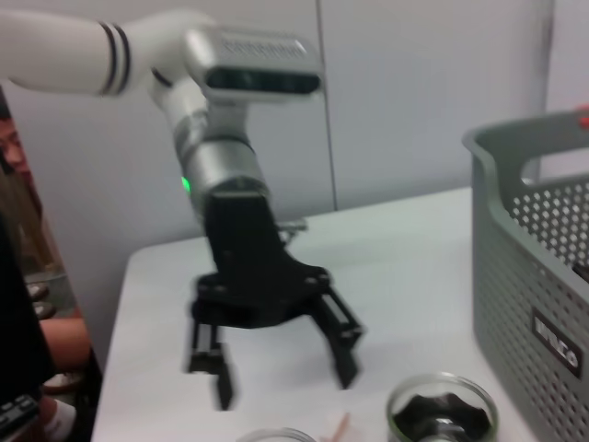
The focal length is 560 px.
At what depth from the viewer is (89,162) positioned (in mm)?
733

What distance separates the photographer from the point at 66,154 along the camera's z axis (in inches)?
28.50

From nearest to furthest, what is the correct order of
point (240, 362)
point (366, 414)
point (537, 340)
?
point (537, 340)
point (366, 414)
point (240, 362)

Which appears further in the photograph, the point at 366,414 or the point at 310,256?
the point at 310,256

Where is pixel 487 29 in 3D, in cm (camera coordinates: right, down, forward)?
(25.0, -25.9, 75.2)

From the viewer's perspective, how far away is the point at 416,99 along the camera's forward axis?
0.781m

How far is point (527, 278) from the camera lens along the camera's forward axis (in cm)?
37.9

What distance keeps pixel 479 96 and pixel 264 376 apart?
51.3cm

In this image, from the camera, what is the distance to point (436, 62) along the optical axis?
0.761 m

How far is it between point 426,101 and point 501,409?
0.466m

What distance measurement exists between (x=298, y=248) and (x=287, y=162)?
0.456 feet

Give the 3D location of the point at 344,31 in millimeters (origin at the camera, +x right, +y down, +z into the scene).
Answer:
(57, -247, 722)

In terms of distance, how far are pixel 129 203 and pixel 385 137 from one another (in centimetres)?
36.9

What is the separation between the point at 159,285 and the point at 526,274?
44.5cm

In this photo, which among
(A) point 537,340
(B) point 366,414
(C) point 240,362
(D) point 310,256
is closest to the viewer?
(A) point 537,340

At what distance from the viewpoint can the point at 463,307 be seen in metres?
0.565

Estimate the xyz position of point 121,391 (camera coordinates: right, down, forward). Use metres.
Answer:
(-0.166, 0.157, 0.522)

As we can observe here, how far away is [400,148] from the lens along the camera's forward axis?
0.809 meters

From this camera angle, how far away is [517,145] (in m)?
0.480

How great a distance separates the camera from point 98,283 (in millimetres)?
807

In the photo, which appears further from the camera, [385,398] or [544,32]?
[544,32]

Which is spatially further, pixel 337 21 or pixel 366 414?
pixel 337 21

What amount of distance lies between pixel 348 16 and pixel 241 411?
1.634ft
